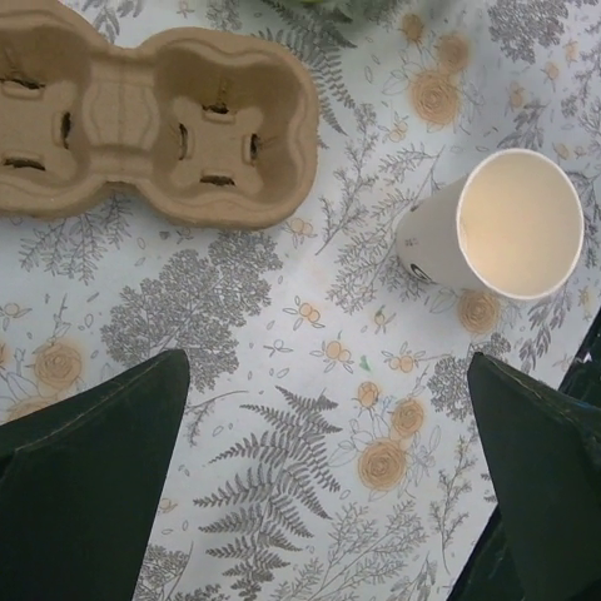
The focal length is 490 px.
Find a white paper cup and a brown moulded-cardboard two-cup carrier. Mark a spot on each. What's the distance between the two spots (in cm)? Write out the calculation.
White paper cup: pixel (502, 231), depth ≈ 34.4 cm
Brown moulded-cardboard two-cup carrier: pixel (197, 118), depth ≈ 30.5 cm
Offset across the image ≈ 21.4 cm
Depth offset = 34.4 - 30.5 = 3.9 cm
Distance = √(offset across the image² + depth offset²) = √(21.4² + 3.9²) = 21.8 cm
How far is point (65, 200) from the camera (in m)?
0.25
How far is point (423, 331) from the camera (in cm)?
38.8
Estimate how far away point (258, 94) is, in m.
0.30
